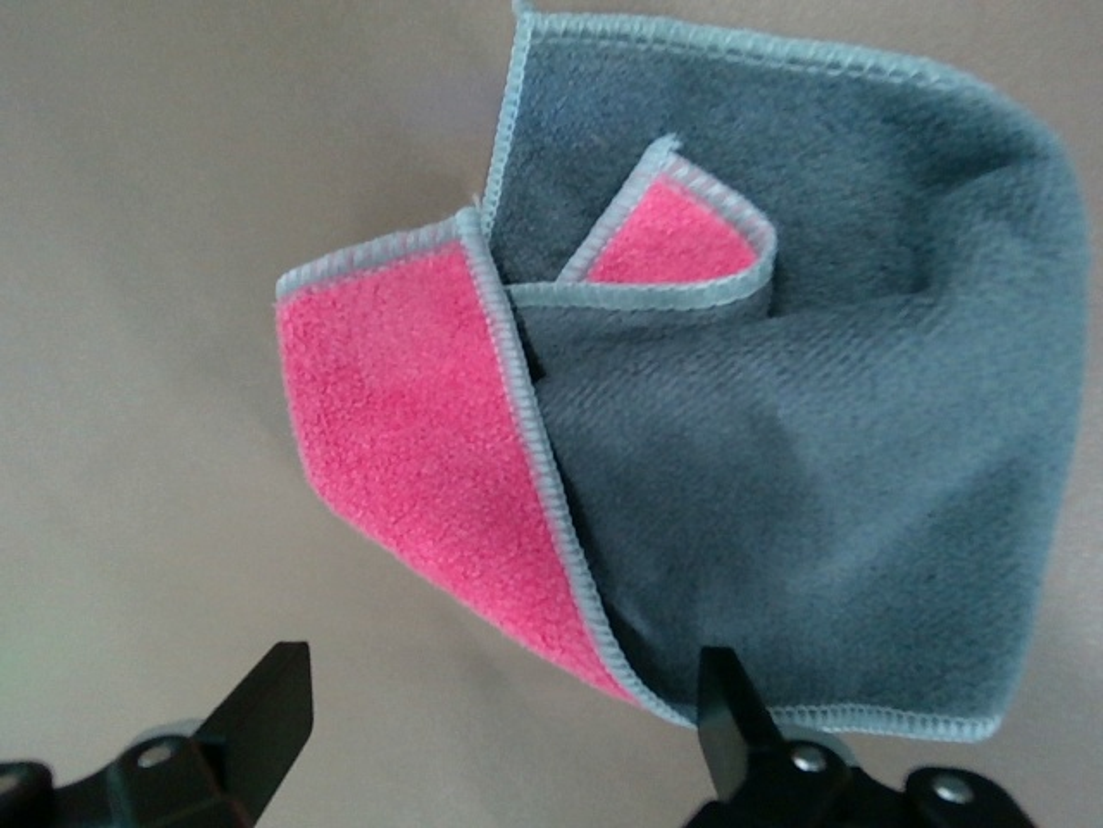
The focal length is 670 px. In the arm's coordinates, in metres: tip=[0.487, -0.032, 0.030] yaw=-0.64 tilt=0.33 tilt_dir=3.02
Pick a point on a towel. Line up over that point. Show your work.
Towel: at (759, 432)
Going straight down, the gripper lands at: (551, 588)
Error right in the picture: about 0.054 m
Error up in the picture: about 0.059 m
Picture right, in the arm's axes = (cos(yaw), sin(yaw)) = (cos(-0.64), sin(-0.64)) = (0.802, -0.597)
Picture up, in the arm's axes = (-sin(yaw), cos(yaw)) = (0.597, 0.802)
Move = error right * picture right + error up * picture up = 0.054 * (0.802, -0.597) + 0.059 * (0.597, 0.802) = (0.079, 0.015) m
New position = tip + move = (0.487, -0.032) + (0.079, 0.015) = (0.566, -0.017) m
Length of the move = sqrt(0.079^2 + 0.015^2) = 0.080 m
Lined up before moving (within 0.02 m)? 0.080 >= 0.02, so no
